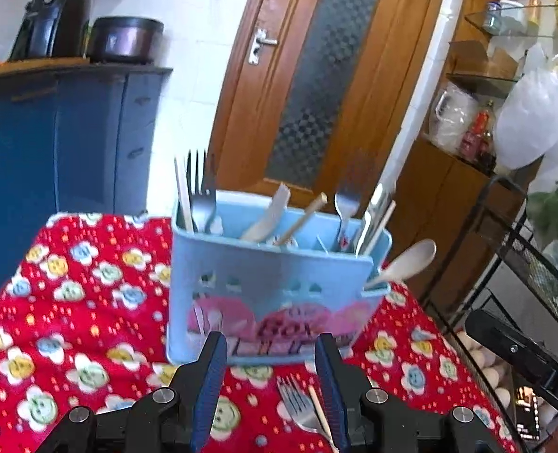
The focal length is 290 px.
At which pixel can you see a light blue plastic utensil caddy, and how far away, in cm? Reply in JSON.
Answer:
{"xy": [275, 291], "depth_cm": 20.2}

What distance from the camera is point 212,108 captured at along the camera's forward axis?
128.2 cm

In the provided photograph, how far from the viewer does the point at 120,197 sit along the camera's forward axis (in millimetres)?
1086

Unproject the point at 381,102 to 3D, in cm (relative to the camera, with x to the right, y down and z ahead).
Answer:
(49.3, -61.4, 127.4)

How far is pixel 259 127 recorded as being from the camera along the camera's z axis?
52.51 inches

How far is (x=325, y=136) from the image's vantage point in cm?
137.0

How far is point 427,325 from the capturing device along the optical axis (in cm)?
37.9

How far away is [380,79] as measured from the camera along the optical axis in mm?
1220

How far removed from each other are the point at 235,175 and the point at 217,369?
1.393 m

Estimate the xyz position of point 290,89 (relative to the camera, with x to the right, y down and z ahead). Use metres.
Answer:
(0.054, -0.641, 1.255)

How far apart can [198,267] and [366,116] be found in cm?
134.9

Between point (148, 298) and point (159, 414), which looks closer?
point (159, 414)

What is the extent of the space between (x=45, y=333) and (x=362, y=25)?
1522 mm

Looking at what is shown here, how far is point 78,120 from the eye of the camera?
2.056 feet

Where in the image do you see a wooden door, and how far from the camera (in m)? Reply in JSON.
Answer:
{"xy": [327, 60], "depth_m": 1.192}

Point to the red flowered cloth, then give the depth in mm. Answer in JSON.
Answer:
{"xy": [58, 366], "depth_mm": 177}

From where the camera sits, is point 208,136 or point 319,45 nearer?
point 319,45

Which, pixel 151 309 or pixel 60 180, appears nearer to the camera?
pixel 151 309

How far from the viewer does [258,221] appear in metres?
0.231

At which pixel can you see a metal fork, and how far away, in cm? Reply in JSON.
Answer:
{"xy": [301, 407], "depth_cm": 21.8}

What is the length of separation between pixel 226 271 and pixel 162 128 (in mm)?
1341
